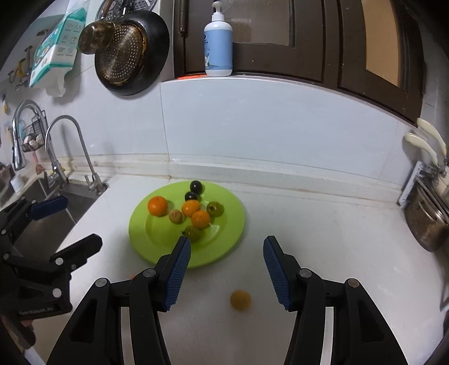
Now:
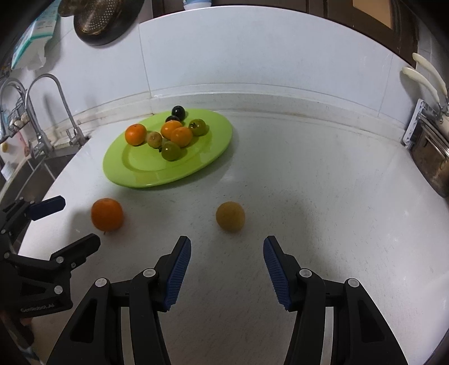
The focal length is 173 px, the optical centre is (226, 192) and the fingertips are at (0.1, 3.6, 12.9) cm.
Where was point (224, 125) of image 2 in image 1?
[237, 207]
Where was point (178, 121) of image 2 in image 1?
[197, 201]
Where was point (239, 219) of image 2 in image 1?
[247, 304]
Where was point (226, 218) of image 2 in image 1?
[238, 304]
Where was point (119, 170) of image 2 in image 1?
[144, 241]
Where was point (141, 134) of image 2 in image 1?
[163, 208]
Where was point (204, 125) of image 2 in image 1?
[220, 208]
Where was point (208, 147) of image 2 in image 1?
[223, 233]
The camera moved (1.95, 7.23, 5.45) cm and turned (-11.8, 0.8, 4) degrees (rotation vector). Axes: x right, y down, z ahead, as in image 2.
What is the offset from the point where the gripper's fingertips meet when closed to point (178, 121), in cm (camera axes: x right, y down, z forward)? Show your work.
Match in image 1: (197, 201)
Lens distortion: too large to triangulate
Estimated depth ≈ 26.0 cm
Right of the camera ≈ -7.9 cm
Down from the camera ≈ -11.7 cm
From the fingertips = (right, down, depth) − fingertips = (-7.9, -11.7, 26.0) − (0.1, 3.6, 12.9) = (-8.0, -15.3, 13.1) cm
Would the fingertips close on that exact spot? no
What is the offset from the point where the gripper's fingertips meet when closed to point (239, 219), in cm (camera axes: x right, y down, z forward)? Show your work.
Match in image 1: (247, 304)
Lens distortion: too large to triangulate
Estimated depth ≈ 15.1 cm
Right of the camera = (x − centre x) × depth ÷ focal length = (239 − 226) × 15.1 ÷ 173 = 1.1 cm
Down from the camera = (y − centre y) × depth ÷ focal length = (219 − 192) × 15.1 ÷ 173 = 2.4 cm
From the fingertips = (right, down, depth) − fingertips = (1.1, 2.4, 15.1) − (0.1, 3.6, 12.9) = (1.0, -1.2, 2.2) cm
Would the fingertips close on that exact spot? no
